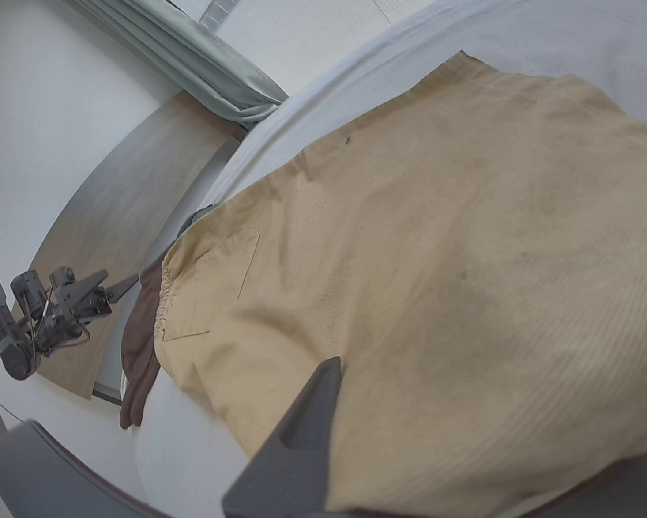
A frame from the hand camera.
Q: How far away from the viewer does the surface at (x=308, y=70) sit?
[A] 147 centimeters [B] 342 centimeters [C] 96 centimeters [D] 224 centimeters
A: [C] 96 centimeters
Q: Is the surface at (x=175, y=122) out past 70 centimeters from the camera?
[A] No [B] Yes
A: [B] Yes
Q: I need the actual distance from the surface at (x=175, y=122) to the surface at (x=363, y=129), not the on-screen one.
[A] 12 centimeters [B] 57 centimeters [C] 26 centimeters [D] 123 centimeters
A: [D] 123 centimeters
Q: How far is the surface at (x=359, y=77) from where the picture was taken?
[A] 13 centimeters [B] 21 centimeters [C] 8 centimeters [D] 34 centimeters
A: [D] 34 centimeters
